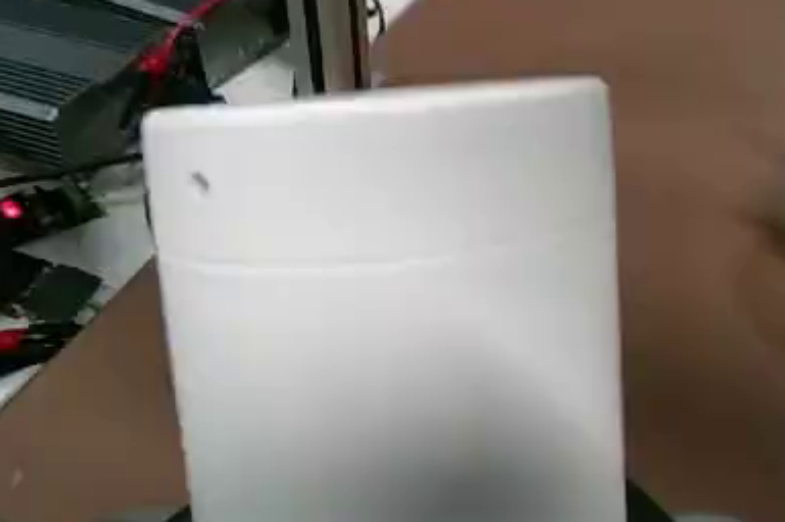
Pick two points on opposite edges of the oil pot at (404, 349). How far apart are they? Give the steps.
Real size ≈ 5.4 cm
Edges: (176, 399), (619, 370)
Size in pixels = √((619 − 176)² + (399 − 370)²) = 444 px
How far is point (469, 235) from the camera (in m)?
0.082
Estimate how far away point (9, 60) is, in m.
0.503
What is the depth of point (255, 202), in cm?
8.1
